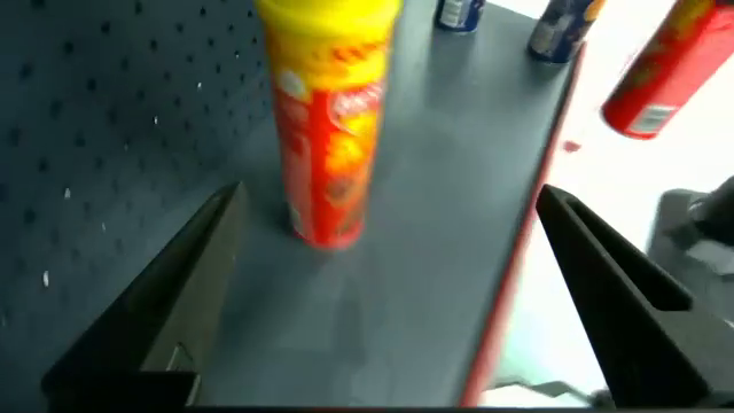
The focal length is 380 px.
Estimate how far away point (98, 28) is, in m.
0.23
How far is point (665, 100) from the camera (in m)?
0.39
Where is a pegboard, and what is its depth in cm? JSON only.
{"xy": [135, 87], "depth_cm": 26.4}
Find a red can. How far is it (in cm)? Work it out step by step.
Pixel: (689, 47)
Edge pixels: (645, 45), (701, 85)
Apparent size = sqrt((701 - 645)**2 + (85 - 45)**2) = 69 px
Physical size ~ 6.7 cm
Distance = focal length * physical size / apparent size = 380 * 6.7 / 69 = 36.9 cm
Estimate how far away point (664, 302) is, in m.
0.08
